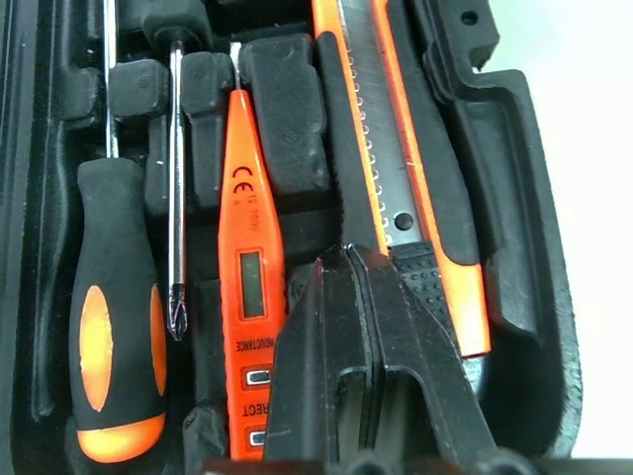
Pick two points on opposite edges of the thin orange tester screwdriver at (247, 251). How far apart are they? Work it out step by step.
Physical size ≈ 1.7 cm
Edge pixels: (219, 253), (282, 250)
Size in the image = √((282 - 219)² + (253 - 250)²) = 63 px
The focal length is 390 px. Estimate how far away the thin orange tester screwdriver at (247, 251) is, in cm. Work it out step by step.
Depth = focal length · physical size / size in the image = 390 · 1.7 / 63 = 10.5 cm
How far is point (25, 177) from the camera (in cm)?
11.1
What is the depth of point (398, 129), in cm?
11.3
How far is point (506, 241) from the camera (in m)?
0.098
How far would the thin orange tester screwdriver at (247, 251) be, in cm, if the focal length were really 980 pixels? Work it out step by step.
Depth = focal length · physical size / size in the image = 980 · 1.7 / 63 = 26.4 cm
